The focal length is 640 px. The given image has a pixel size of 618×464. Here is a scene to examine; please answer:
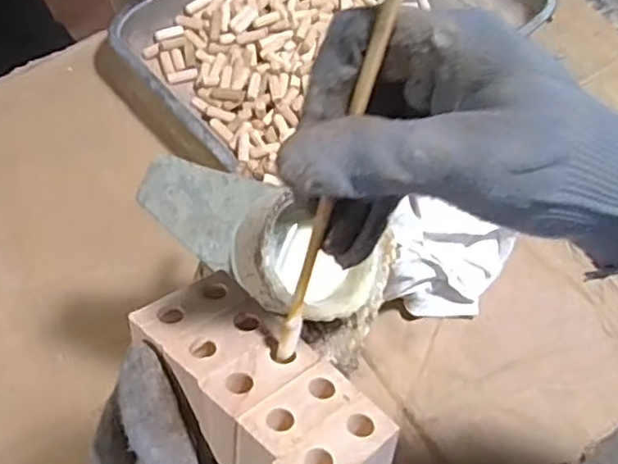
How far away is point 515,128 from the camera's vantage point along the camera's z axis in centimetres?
17.7

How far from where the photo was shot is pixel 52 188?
0.617 meters

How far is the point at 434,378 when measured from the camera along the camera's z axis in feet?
1.770

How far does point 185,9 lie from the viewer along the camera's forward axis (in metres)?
0.660

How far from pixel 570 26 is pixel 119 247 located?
523 millimetres

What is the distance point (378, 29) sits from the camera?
17.9 centimetres

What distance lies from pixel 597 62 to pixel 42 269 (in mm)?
584

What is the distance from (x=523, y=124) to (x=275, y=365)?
127mm

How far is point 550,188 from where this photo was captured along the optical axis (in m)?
0.181

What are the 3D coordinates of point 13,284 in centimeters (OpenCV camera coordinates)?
(-24.7, 4.1, 57.5)

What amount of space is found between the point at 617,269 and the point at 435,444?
33.8 centimetres

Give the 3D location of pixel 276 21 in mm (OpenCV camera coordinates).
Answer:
(-30, -221, 652)

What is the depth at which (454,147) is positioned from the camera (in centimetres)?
17.9

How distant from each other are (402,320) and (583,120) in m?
0.393

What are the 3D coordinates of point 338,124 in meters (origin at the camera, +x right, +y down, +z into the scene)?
(0.009, -0.032, 0.183)

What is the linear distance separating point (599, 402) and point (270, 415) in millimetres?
400

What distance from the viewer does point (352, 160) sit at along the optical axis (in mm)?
183

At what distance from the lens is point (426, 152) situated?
0.180 meters
